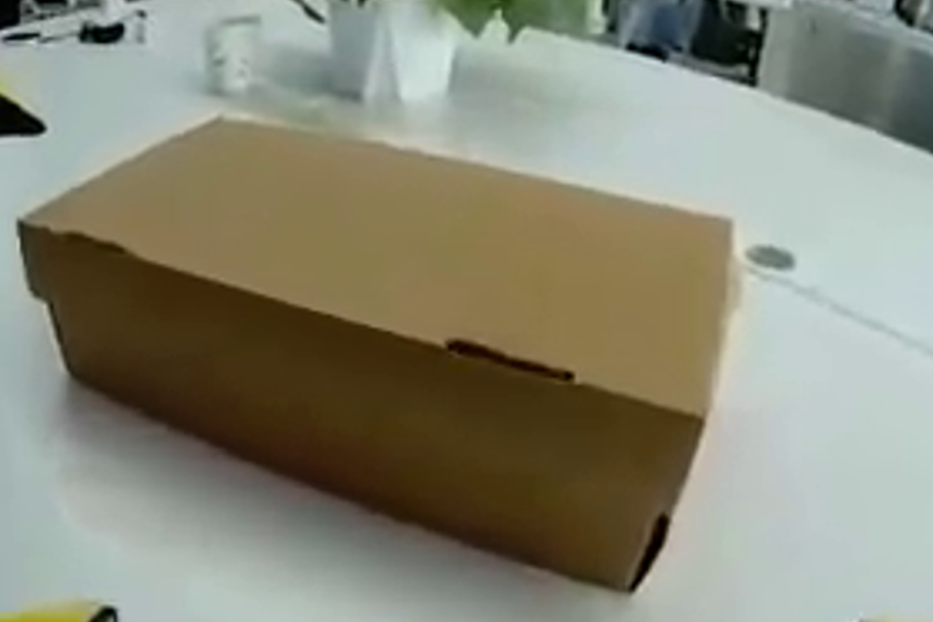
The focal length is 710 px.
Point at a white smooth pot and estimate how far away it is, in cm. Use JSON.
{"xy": [392, 45], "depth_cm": 70.6}
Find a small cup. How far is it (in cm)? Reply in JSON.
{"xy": [229, 45], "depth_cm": 73.8}
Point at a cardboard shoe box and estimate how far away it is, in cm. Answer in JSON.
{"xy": [473, 352], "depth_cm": 21.2}
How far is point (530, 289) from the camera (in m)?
0.247
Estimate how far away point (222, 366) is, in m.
0.261
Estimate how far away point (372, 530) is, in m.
0.262
